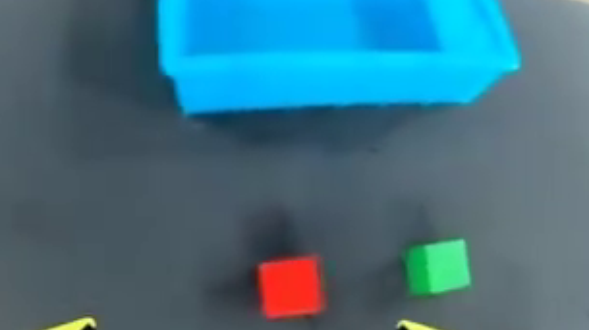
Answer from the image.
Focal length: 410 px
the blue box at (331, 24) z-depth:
29.8 centimeters.
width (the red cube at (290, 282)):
3.3 centimeters.
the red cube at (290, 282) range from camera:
21.9 centimeters.
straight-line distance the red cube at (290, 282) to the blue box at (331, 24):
20.0 centimeters.
